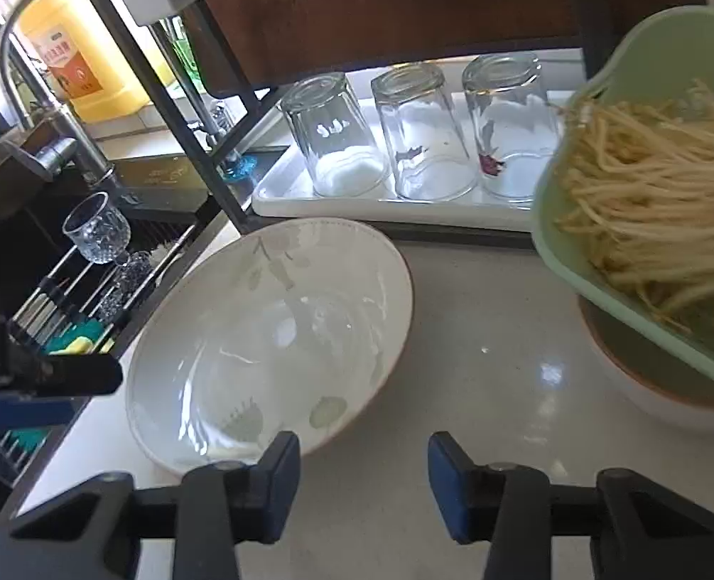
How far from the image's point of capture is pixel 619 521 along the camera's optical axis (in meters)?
0.067

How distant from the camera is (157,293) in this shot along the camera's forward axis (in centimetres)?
43.1

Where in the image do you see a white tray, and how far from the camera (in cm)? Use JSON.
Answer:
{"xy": [282, 194], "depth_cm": 43.2}

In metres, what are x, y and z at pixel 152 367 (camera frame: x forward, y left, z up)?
(0.326, 0.135, -0.050)

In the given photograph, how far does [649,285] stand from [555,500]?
0.122 m

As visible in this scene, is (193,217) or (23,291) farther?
(23,291)

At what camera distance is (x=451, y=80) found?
34.3cm

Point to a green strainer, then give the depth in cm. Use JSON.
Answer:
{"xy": [705, 312], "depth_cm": 15.6}

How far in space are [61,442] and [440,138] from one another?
0.369m

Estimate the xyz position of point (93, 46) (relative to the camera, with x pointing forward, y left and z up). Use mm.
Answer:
(608, 365, 341)

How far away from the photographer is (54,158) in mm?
605

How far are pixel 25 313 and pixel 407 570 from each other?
1.859 feet

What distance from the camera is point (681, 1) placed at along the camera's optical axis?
22.6 cm

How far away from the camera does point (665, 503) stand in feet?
0.230

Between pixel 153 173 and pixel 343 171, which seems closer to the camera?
pixel 343 171

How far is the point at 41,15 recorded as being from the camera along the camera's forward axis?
56.9 cm

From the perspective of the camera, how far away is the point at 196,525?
0.227ft

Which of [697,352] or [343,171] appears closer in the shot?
[697,352]

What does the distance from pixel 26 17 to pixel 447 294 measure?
707 millimetres
